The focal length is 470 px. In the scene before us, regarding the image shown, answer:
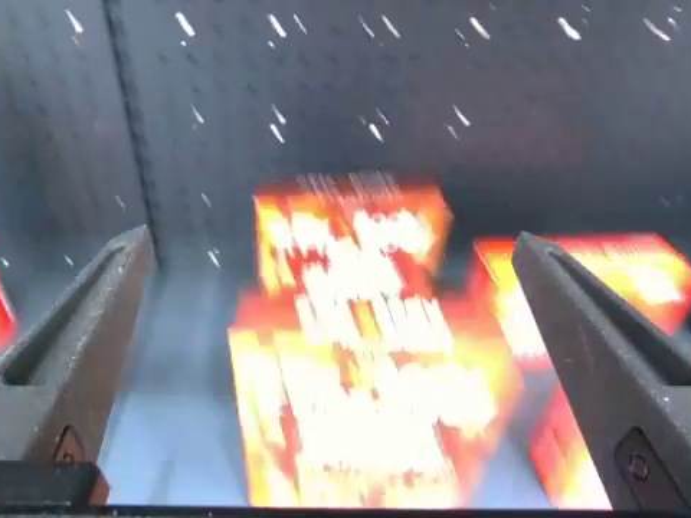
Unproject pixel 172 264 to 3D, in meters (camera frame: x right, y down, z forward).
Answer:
(-0.203, 0.006, 0.536)

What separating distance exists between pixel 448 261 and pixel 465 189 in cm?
8.7

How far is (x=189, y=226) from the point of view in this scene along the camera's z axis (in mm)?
511

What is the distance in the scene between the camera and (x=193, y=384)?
16.16 inches

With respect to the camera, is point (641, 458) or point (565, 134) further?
point (565, 134)

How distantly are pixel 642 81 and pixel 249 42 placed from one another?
0.35 m

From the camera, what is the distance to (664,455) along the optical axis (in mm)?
76

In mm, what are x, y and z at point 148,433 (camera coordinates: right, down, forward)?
(-159, 142, 370)

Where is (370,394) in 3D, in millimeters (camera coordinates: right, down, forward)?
(12, 67, 236)

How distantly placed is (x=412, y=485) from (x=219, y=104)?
35.3 cm

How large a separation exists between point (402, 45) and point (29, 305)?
1.485 ft

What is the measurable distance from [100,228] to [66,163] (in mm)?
78

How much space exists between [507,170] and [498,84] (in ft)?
0.30

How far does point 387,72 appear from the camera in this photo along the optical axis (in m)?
0.43

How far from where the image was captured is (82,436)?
78 mm

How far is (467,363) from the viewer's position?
0.24 m

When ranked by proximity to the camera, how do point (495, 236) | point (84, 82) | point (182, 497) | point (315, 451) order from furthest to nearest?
point (495, 236) → point (84, 82) → point (182, 497) → point (315, 451)

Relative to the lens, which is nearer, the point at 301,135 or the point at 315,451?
the point at 315,451

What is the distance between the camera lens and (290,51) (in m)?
0.41

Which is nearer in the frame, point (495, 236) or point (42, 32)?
point (42, 32)

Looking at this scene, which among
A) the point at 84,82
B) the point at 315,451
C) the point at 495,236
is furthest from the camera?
the point at 495,236

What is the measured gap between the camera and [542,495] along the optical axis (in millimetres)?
355

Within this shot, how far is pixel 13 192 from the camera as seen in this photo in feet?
1.53
